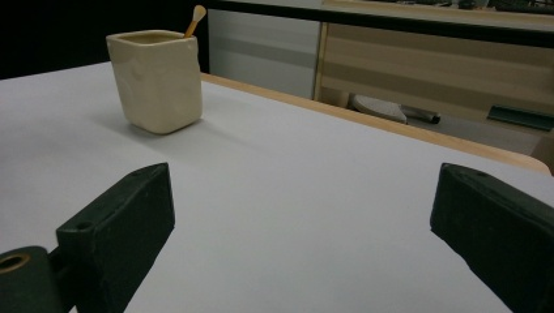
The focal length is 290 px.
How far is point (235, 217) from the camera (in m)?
0.234
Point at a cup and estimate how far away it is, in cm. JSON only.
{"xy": [153, 55], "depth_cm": 29.3}
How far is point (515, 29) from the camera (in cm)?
79.8
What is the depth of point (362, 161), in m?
0.321
